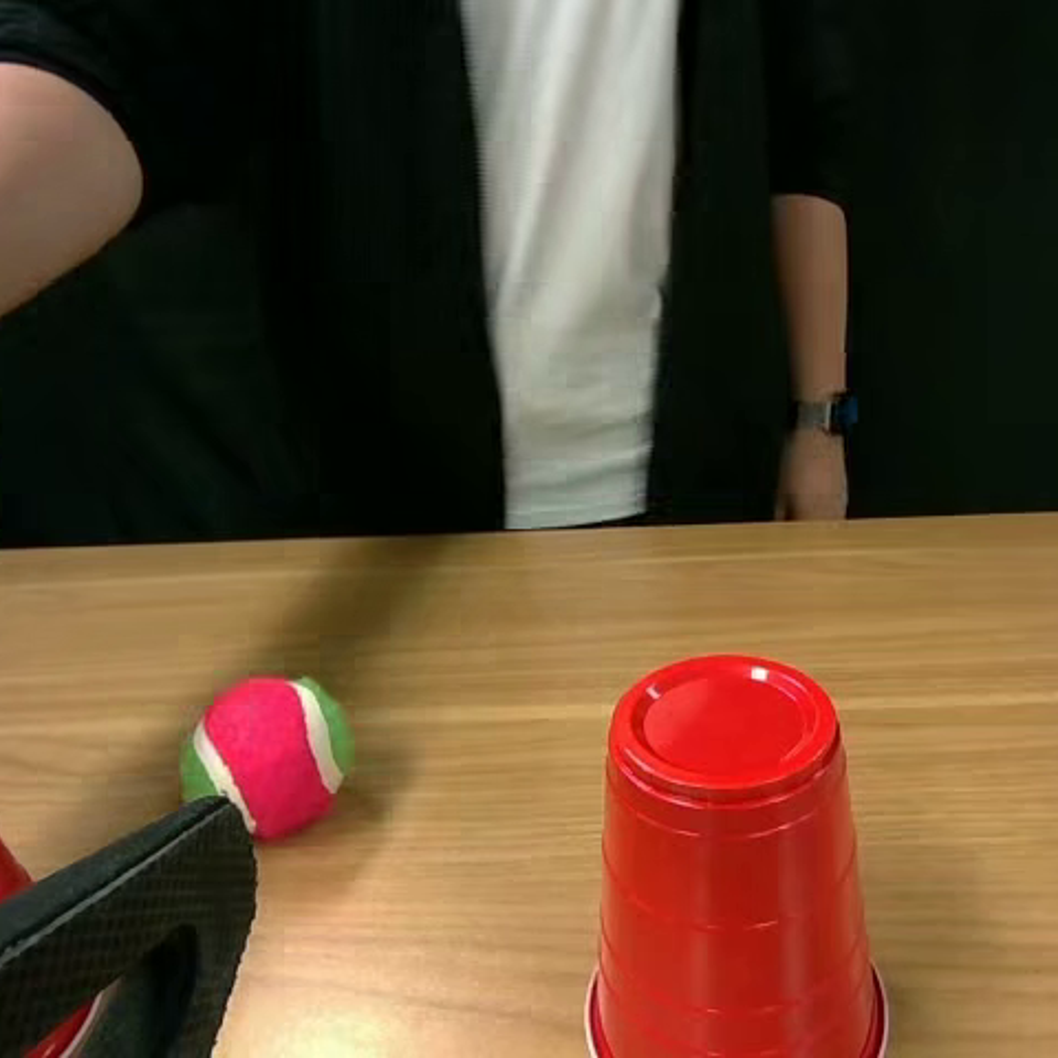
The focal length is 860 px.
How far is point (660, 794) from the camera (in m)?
0.215
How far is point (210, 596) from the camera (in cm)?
58.4
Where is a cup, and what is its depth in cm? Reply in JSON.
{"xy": [732, 937], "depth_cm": 22.1}
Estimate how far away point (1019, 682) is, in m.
0.435
